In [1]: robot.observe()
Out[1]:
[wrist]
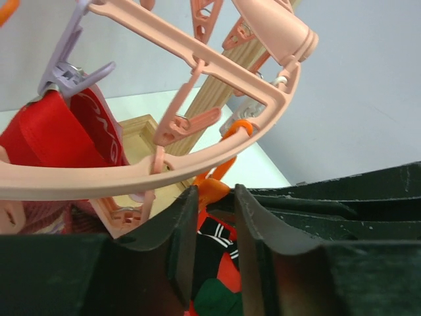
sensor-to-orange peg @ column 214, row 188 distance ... 15.4 cm.
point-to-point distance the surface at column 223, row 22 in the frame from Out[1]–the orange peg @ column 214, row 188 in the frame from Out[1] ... 62.2 cm.
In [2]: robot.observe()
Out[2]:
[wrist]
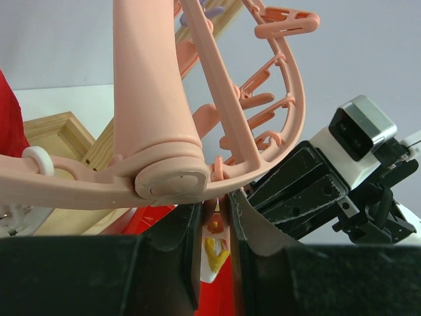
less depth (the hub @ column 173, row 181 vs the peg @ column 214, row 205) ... The hub.
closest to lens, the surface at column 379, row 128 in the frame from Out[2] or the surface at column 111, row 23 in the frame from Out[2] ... The surface at column 379, row 128 in the frame from Out[2].
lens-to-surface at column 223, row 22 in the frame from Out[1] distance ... 65.5 cm.
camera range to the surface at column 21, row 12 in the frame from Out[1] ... 37.9 cm.
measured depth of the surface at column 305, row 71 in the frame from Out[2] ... 68.1 cm.
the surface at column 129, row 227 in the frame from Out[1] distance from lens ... 13.8 cm.
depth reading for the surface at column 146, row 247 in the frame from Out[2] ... 4.2 cm.
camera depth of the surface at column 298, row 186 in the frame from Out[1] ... 16.0 cm.
